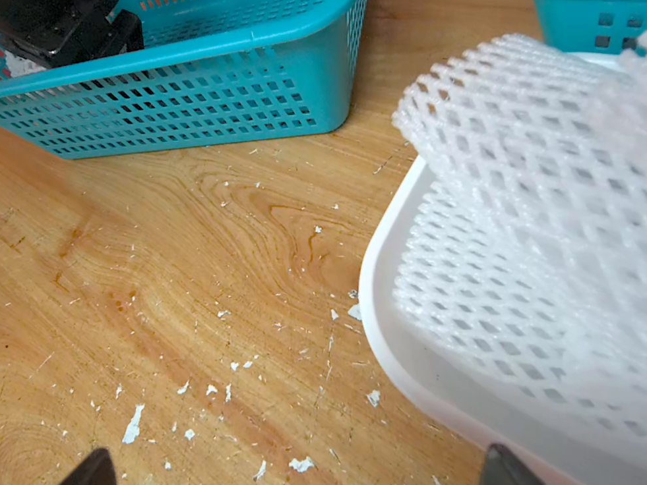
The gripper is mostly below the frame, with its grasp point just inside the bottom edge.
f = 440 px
Work out how far the gripper fingertips are from the basket located at (250,6).
Answer: about 18 inches
